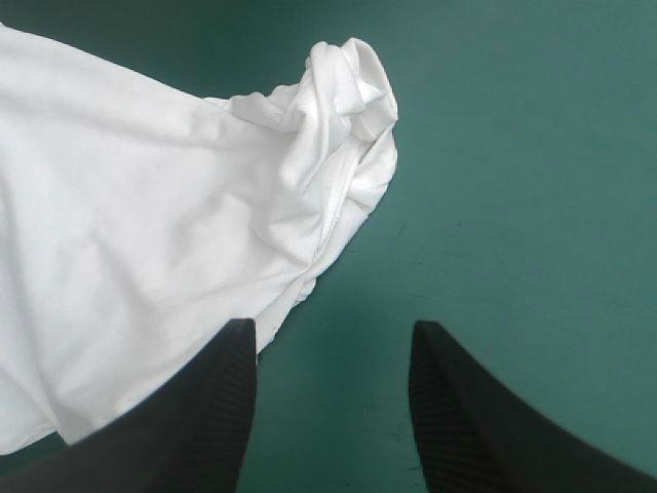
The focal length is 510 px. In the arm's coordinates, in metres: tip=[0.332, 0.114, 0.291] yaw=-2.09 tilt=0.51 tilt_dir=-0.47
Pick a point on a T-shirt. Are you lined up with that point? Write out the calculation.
T-shirt: pixel (344, 92)
Where the gripper would land: (335, 320)
Error right in the image ≈ 0.003 m
Error up in the image ≈ 0.142 m
Image right, in the arm's axes = (cos(yaw), sin(yaw)) = (cos(-2.09), sin(-2.09)) = (-0.496, -0.868)
Image up, in the arm's axes = (-sin(yaw), cos(yaw)) = (0.868, -0.496)
Move = error right · image right + error up · image up = 0.003 · (-0.496, -0.868) + 0.142 · (0.868, -0.496) = (0.122, -0.073) m
Target = tip + move = (0.332, 0.114) + (0.122, -0.073) = (0.454, 0.041) m
Length of the move = √(0.122² + (-0.073)²) = 0.142 m
Lined up (within 0.02 m)? 0.142 ≥ 0.02, so no
